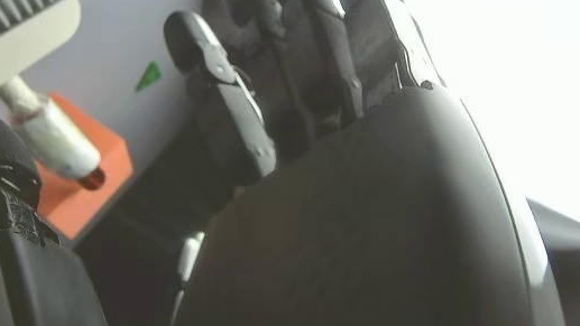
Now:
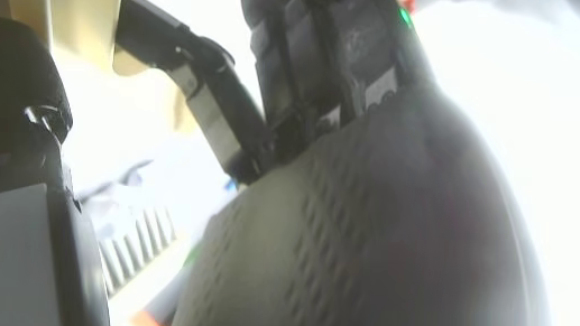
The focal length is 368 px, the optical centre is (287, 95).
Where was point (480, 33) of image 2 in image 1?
out of view
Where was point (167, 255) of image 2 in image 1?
[55, 13]
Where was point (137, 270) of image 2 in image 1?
[16, 22]
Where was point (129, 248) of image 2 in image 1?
out of view
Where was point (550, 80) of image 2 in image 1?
out of view
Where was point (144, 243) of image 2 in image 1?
out of view
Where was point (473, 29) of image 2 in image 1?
out of view
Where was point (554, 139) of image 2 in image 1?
out of view
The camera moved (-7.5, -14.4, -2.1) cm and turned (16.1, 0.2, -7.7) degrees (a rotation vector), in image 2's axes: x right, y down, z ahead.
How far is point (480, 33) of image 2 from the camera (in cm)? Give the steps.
Match in image 1: out of view, so can't triangulate
Depth: about 34.9 cm
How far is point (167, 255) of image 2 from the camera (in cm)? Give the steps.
Match in image 1: (55, 13)
Lens distortion: small
Corrected for the turn = (55, 13) rotated by (-16.1, -0.2, 7.7) degrees = (67, 88)
Disparity in y = 88 - 255 = -167 px
Pixels from centre = 88 - 95 = -7 px
Depth = (focal length * move down - pixels from centre * move ahead) / disparity = (368 * (-14.4) - (-7) * (-2.1)) / (-167) = (-5299.2 - 14.7) / (-167) = -5313.9 / (-167) = 31.8 cm
